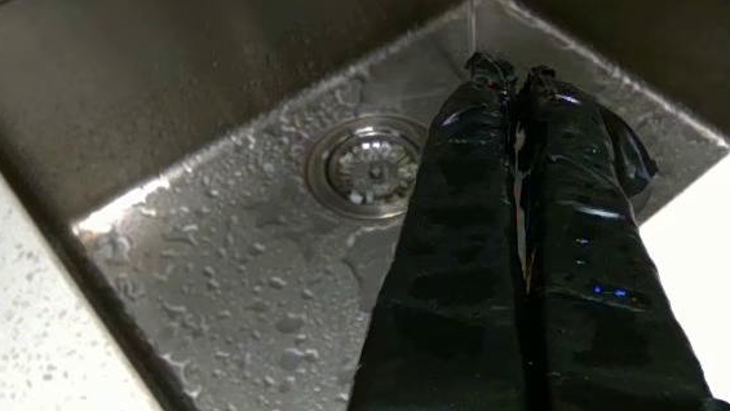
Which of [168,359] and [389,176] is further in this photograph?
[389,176]

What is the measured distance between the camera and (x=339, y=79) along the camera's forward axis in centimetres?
72.0

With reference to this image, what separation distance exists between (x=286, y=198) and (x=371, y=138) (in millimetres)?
89

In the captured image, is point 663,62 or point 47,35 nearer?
point 47,35

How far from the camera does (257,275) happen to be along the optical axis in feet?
1.972

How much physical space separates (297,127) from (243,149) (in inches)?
1.88

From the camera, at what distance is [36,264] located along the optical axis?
38.1 cm

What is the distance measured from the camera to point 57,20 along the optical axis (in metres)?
0.546

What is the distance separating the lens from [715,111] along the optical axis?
2.113 feet

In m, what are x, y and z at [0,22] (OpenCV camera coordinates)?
(-0.220, -0.113, 0.527)

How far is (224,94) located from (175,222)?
10.5cm

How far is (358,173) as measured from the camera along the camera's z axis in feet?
2.174

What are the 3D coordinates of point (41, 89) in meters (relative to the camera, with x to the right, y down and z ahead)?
(-0.208, -0.076, 0.564)

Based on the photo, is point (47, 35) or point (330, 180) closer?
point (47, 35)

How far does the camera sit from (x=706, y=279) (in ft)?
1.195

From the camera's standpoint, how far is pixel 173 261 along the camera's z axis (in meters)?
0.609

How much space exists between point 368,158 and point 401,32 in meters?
0.136

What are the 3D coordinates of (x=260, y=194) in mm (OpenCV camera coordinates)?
(-77, -10, 651)

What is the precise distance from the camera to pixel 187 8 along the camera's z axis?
0.596 meters

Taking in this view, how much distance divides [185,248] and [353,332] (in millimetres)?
138

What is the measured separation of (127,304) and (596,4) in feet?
1.471
